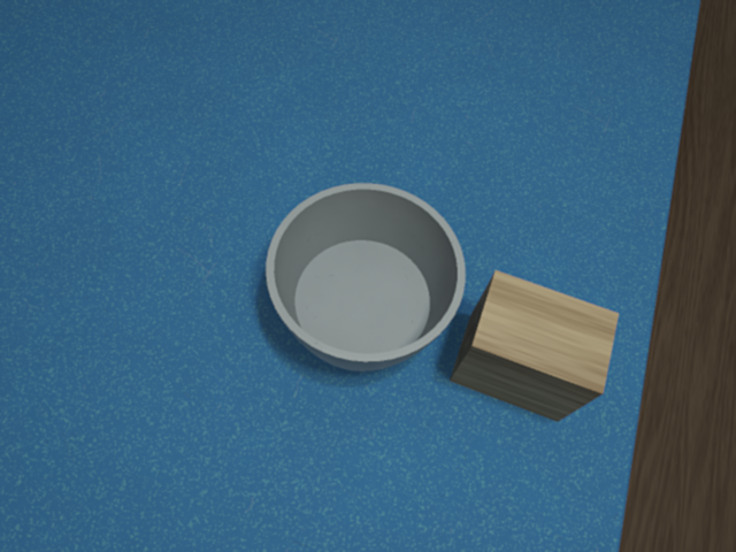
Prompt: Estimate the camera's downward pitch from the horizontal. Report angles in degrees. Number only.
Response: 64

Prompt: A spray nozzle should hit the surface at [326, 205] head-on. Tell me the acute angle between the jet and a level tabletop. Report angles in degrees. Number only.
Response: 7

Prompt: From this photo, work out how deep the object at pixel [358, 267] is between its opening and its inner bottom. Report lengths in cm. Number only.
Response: 5.1

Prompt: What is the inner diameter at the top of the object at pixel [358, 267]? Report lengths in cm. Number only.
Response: 11.3

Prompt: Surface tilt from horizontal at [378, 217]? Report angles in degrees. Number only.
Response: 78

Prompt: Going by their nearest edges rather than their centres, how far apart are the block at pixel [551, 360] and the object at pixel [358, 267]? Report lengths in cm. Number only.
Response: 1.3

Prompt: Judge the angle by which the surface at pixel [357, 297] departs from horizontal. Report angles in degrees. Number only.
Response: 0

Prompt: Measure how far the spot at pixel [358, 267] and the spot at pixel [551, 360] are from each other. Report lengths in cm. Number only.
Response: 15.2

